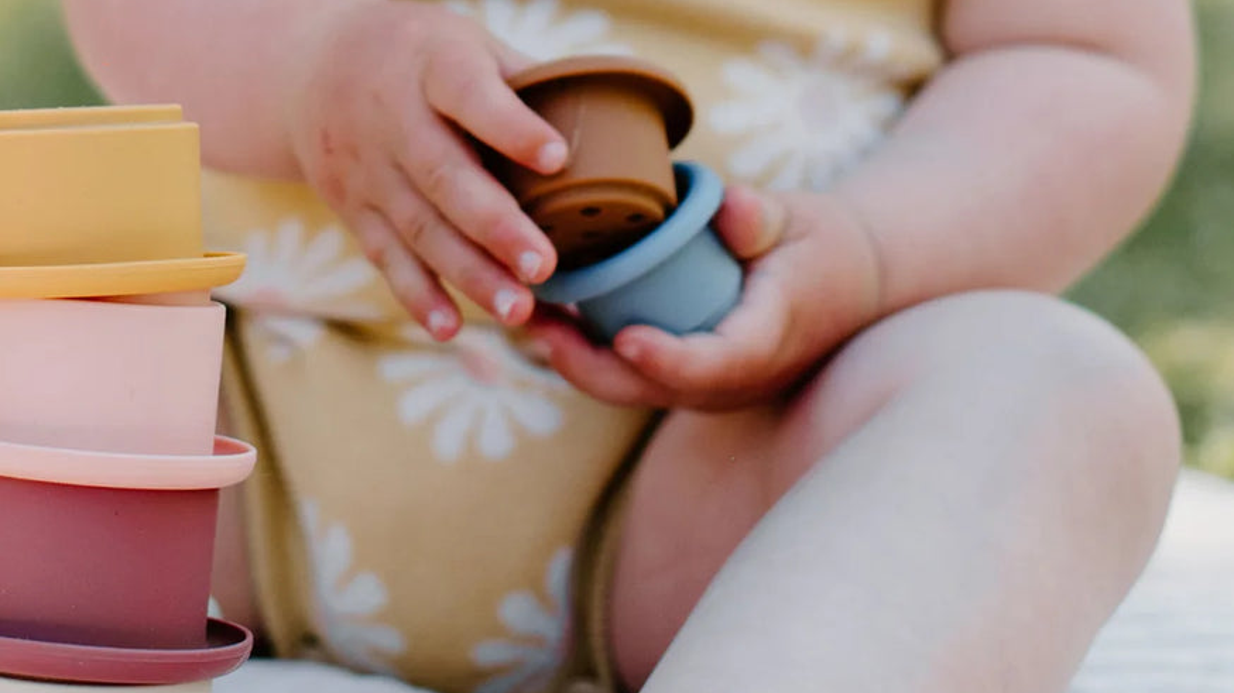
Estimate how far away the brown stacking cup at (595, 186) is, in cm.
121.7
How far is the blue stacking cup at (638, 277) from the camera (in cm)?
124.8
